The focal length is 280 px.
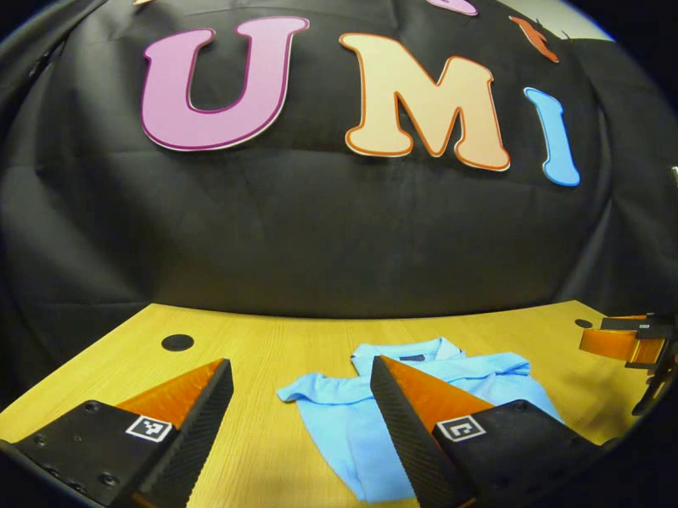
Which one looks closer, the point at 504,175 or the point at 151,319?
the point at 151,319

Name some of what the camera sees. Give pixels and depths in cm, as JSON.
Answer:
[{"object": "wooden table", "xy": [271, 340], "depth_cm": 38.3}, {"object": "light blue polo shirt", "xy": [348, 437], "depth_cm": 20.6}]

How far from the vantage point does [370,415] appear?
0.242 m

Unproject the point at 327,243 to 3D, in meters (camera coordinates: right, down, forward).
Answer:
(-0.018, -0.019, 0.446)

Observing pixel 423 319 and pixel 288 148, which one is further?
pixel 423 319

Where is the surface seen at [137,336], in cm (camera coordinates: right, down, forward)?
(-31.5, 15.2, 32.5)

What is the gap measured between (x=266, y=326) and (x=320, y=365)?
0.137m

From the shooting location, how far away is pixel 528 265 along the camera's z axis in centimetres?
50.6

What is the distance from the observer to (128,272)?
0.416 metres

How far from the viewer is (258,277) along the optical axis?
45.2cm

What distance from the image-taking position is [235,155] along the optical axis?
1.262 ft

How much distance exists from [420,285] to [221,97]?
0.510 m

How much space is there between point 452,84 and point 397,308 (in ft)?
1.631

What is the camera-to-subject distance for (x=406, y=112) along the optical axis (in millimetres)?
391

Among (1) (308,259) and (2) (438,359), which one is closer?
(2) (438,359)

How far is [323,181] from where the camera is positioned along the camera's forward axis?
16.32 inches

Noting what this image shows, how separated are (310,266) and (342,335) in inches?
5.51

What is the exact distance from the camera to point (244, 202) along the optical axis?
1.345 feet
